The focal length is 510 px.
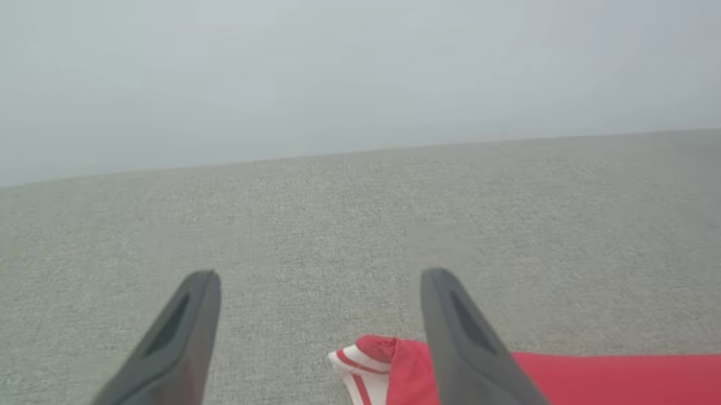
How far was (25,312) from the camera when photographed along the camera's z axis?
0.286 meters

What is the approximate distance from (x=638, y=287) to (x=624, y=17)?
1.453 feet

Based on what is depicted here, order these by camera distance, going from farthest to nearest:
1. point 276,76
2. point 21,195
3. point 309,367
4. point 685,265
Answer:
point 276,76, point 21,195, point 685,265, point 309,367

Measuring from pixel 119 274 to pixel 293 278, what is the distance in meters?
0.112

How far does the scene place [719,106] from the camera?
0.703 m

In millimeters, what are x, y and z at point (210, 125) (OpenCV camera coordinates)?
(-176, -90, 605)

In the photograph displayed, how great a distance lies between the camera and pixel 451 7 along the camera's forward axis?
58.4 cm

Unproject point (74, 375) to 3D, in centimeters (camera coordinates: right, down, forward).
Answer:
(-14.5, 8.7, 24.5)

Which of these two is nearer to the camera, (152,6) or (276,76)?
(152,6)

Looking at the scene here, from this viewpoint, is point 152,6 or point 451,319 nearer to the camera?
point 451,319

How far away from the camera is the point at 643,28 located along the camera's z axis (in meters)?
0.633

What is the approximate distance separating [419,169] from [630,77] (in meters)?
0.382

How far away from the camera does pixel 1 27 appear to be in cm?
52.2

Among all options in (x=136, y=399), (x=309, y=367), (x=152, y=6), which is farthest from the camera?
(x=152, y=6)

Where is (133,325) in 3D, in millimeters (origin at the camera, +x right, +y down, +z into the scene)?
(-126, 68, 274)

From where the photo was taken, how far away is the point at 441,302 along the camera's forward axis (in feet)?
0.305

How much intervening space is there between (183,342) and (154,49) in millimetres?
547

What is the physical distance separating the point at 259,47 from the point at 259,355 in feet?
1.333

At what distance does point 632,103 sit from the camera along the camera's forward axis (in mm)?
680

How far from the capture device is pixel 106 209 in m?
0.391

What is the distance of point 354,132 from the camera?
0.637m

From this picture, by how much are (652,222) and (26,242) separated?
1.438ft

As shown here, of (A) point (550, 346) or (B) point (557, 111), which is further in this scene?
(B) point (557, 111)
